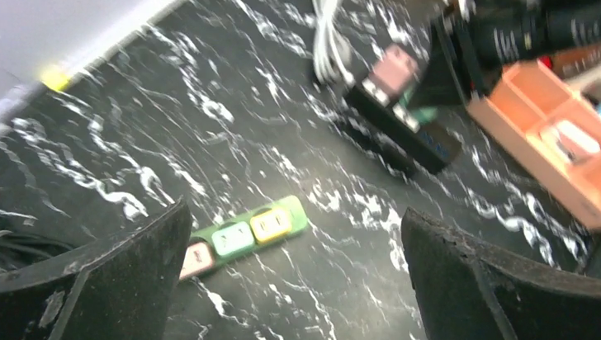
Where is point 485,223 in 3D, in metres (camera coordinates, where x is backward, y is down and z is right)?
(-0.495, 0.074, 0.257)

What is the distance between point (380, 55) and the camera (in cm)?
56.0

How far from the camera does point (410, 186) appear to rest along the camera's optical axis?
49.8cm

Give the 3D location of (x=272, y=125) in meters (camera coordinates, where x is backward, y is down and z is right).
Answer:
(-0.502, -0.062, -0.039)

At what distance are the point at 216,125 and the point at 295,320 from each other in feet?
0.90

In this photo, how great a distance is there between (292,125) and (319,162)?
0.07 m

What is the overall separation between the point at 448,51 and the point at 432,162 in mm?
141

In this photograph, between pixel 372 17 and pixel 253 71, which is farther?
pixel 372 17

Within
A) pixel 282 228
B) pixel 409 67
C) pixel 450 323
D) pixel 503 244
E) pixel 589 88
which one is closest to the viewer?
pixel 450 323

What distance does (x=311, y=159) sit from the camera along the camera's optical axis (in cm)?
49.3

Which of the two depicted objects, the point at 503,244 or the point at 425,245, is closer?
the point at 425,245

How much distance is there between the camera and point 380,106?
43.0cm

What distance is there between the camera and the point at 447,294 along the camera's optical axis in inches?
4.08

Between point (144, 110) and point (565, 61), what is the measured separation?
601 millimetres

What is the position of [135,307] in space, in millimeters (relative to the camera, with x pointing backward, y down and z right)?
(-101, 39, -47)

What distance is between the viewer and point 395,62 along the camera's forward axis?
1.346ft

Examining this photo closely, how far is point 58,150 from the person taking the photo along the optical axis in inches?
17.94

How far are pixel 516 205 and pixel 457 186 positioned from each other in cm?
9.0

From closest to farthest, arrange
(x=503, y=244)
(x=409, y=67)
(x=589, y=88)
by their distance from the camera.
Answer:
(x=409, y=67) < (x=503, y=244) < (x=589, y=88)

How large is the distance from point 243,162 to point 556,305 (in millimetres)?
438

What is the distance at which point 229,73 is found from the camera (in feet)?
1.71

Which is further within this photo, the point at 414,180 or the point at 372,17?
the point at 372,17

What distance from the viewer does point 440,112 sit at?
0.54 metres
